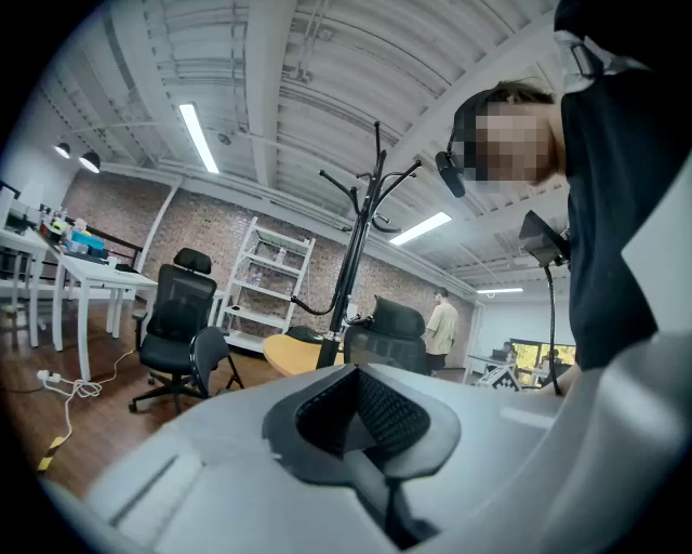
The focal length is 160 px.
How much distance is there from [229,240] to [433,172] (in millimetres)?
3402

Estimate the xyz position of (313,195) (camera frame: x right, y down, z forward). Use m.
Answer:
(-0.753, -1.665, 2.876)

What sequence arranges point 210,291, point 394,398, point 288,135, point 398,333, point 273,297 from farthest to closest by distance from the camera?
point 273,297 → point 288,135 → point 210,291 → point 398,333 → point 394,398

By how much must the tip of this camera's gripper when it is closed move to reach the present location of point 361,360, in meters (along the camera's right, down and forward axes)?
(0.032, 0.269, 0.502)

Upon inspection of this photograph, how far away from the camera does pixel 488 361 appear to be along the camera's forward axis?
2456 millimetres

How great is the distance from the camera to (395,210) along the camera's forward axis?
260.7cm

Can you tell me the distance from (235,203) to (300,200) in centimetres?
134.4

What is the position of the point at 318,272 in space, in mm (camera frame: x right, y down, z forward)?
(-642, -169, 3061)

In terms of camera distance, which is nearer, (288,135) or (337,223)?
(288,135)

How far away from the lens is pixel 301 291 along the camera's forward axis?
113.92 inches

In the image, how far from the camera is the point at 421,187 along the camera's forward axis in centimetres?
203.2

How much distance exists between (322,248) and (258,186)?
1628 millimetres

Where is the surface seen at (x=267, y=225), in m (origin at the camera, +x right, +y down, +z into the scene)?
(-1.602, -1.055, 2.785)

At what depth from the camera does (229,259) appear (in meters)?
2.460

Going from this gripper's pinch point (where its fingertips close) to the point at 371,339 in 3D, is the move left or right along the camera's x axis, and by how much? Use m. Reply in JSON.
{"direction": "right", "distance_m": 0.076}

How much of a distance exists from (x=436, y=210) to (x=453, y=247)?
108.6 cm

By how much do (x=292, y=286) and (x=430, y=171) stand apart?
9.052 ft

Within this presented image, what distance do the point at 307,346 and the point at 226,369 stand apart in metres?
1.305

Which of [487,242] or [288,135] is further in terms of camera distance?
[487,242]

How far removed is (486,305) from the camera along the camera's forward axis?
4.065 metres

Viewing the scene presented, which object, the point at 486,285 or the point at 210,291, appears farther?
the point at 486,285

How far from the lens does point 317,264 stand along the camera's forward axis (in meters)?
3.074

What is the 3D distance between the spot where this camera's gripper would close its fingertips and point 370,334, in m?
0.591

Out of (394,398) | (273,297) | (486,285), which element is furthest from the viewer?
(486,285)

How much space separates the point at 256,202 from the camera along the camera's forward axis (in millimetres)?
2688

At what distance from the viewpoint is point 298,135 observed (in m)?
1.657

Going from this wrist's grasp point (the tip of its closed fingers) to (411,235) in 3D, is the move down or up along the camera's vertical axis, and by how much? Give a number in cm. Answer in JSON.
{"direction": "up", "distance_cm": 74.4}
